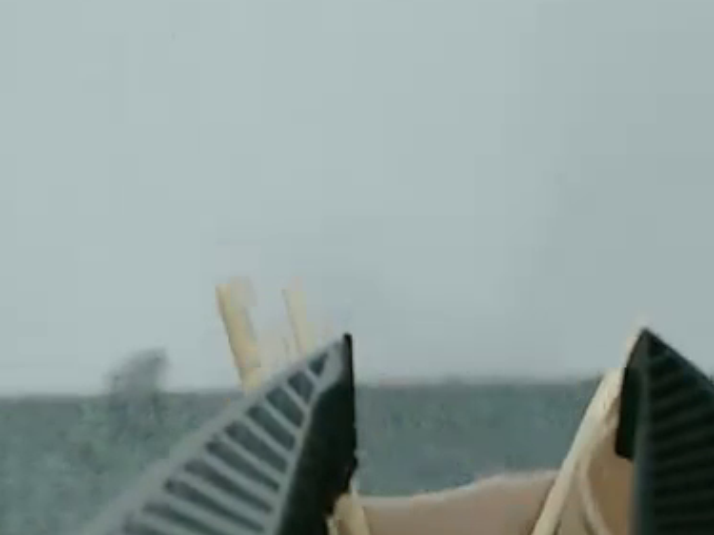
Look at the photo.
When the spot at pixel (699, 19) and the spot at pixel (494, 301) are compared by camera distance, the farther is the spot at pixel (494, 301).
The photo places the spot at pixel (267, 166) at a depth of 42.0 centimeters.
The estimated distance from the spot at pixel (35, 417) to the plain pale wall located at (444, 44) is 26.1 centimeters.
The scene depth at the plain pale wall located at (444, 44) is 39.3 centimeters.
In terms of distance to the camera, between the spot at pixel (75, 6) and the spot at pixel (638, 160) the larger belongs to the spot at pixel (638, 160).
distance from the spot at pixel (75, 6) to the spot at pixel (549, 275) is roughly 27.2 centimeters
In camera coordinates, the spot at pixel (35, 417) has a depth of 42.9 centimeters.
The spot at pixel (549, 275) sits 47.2 centimeters from the camera.
